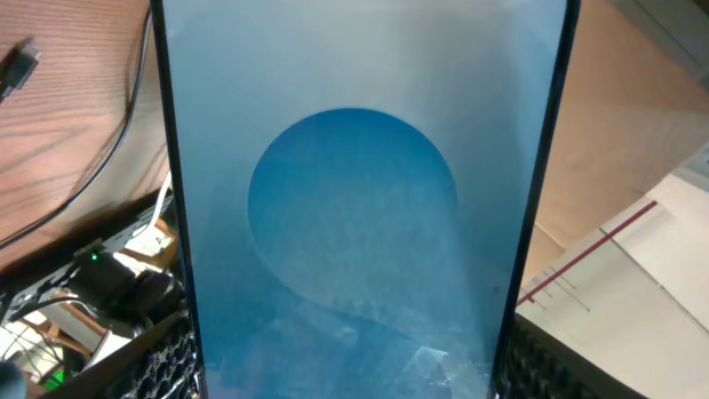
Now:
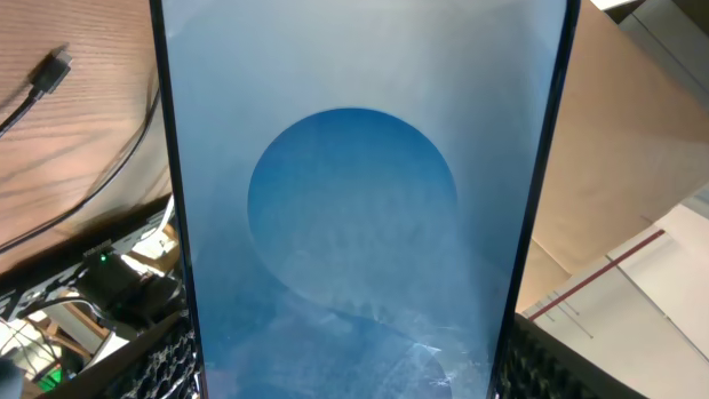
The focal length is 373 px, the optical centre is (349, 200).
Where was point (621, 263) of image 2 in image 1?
[615, 236]
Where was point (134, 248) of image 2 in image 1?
[127, 246]
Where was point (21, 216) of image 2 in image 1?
[3, 218]
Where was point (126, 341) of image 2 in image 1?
[124, 340]
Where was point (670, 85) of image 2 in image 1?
[659, 55]
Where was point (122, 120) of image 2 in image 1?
[101, 115]
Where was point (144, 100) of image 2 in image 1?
[122, 93]
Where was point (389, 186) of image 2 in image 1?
moved
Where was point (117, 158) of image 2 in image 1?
[100, 154]
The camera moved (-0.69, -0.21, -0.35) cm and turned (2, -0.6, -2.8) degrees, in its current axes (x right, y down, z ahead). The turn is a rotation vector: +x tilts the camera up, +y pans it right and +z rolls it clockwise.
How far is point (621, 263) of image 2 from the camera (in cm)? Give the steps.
In image 1: (615, 236)
Lens distortion: small
Corrected for the turn = (615, 236) rotated by (-2, 0.6, 2.8) degrees = (620, 263)
Parallax in x = 620 - 621 = -1 px, too small to triangulate
Estimated depth ~ 244.2 cm
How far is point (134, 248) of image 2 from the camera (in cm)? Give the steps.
In image 1: (127, 246)
Lens distortion: small
Corrected for the turn = (127, 246) rotated by (-2, 0.6, 2.8) degrees = (129, 248)
Parallax in x = 129 - 134 = -5 px, too small to triangulate
Estimated depth ~ 59.5 cm
